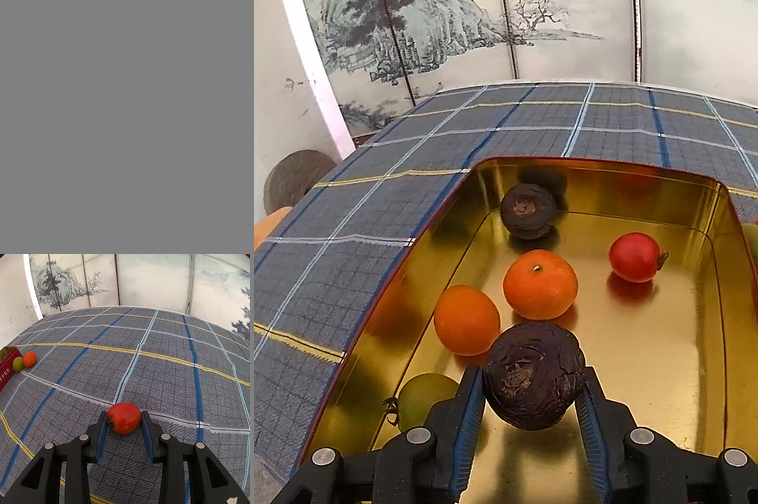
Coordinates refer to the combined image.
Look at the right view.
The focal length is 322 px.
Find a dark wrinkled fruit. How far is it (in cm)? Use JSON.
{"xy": [534, 374], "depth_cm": 10.1}
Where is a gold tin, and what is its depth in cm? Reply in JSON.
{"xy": [743, 356], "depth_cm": 12.6}
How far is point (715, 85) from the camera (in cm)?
65.4
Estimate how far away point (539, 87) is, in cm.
49.5
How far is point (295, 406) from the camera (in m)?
0.163
